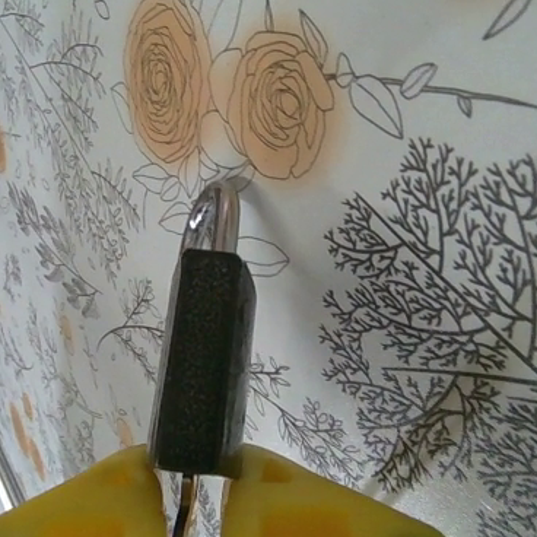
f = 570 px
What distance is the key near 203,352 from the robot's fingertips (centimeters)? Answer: 3.1cm
